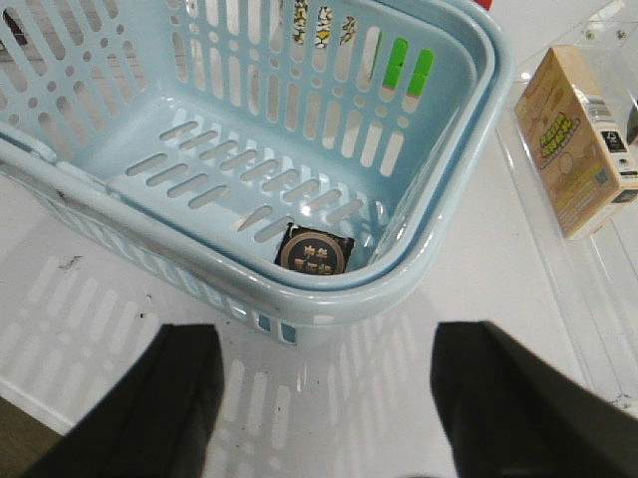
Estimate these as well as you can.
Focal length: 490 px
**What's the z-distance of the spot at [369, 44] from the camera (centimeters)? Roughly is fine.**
37 cm.

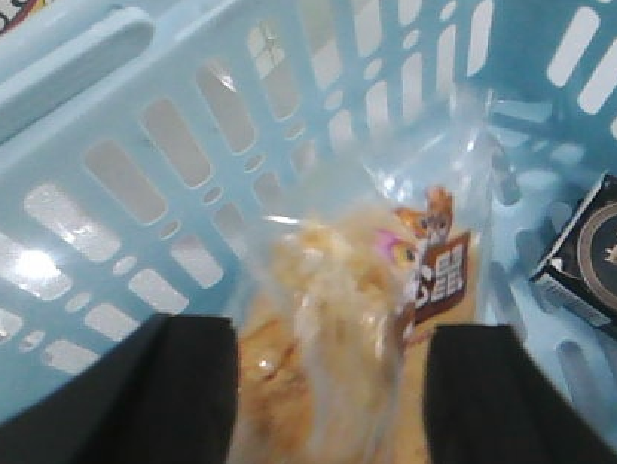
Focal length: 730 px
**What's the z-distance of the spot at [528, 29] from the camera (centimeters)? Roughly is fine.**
31 cm.

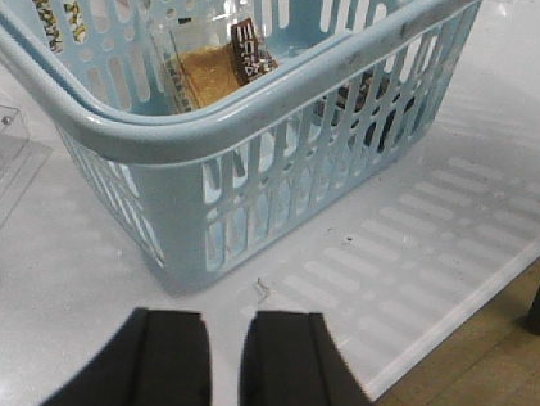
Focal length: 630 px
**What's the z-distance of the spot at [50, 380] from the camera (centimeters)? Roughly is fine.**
39 cm.

